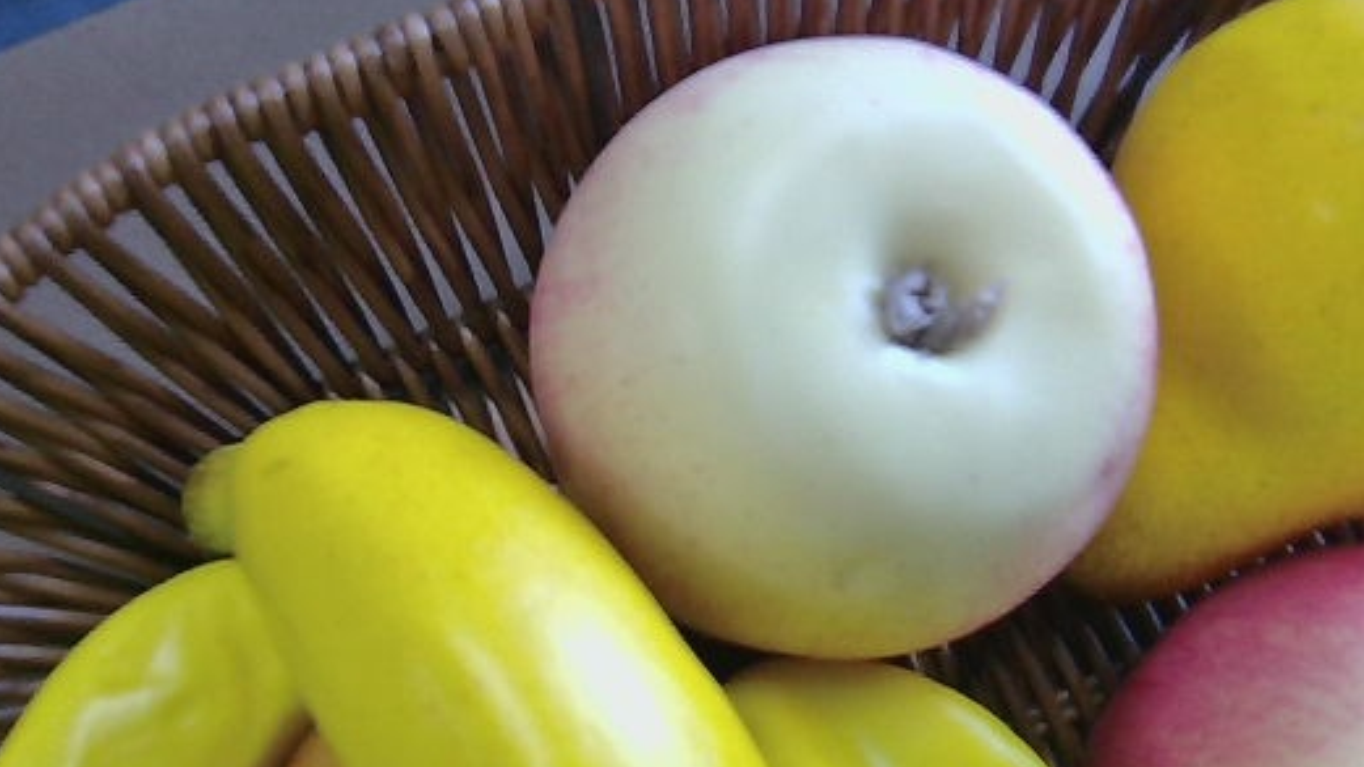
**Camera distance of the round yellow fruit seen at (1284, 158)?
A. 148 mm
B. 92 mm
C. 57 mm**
A

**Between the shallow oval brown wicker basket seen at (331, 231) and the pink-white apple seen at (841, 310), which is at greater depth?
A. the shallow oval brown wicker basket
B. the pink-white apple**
A

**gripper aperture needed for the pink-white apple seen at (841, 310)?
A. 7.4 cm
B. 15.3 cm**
A

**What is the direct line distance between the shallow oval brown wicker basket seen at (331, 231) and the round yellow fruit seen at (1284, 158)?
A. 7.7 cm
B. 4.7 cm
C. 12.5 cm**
C

